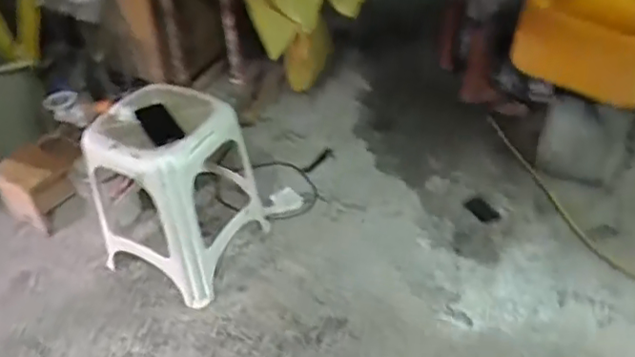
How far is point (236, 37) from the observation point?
77.87 inches

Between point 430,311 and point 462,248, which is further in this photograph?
point 462,248

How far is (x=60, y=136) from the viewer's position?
75.34 inches

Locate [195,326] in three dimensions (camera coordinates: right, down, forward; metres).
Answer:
(-0.324, 0.395, 1.574)

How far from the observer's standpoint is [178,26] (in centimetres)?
206.1

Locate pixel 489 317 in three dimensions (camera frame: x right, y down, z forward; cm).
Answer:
(46.2, 37.3, 158.5)

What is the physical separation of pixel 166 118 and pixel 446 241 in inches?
36.29

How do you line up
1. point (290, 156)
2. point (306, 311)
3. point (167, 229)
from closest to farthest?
point (167, 229) → point (306, 311) → point (290, 156)

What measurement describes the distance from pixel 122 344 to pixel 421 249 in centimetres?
88.7

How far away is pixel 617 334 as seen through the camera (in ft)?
5.125

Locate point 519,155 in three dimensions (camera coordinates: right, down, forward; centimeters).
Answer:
(67.1, -7.8, 196.3)

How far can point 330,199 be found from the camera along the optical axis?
6.463 feet

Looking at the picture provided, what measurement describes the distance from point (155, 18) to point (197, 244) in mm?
954

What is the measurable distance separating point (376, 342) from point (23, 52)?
1559 mm

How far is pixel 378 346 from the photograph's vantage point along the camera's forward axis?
4.936 feet

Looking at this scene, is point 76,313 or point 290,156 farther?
point 290,156

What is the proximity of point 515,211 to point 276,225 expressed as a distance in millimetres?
734

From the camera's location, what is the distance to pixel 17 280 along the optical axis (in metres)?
1.655

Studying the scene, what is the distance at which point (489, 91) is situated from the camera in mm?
2283

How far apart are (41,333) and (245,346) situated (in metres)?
0.559

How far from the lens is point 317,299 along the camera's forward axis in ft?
5.499

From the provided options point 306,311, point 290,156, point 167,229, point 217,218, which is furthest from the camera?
point 290,156

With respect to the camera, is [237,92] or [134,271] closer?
[134,271]
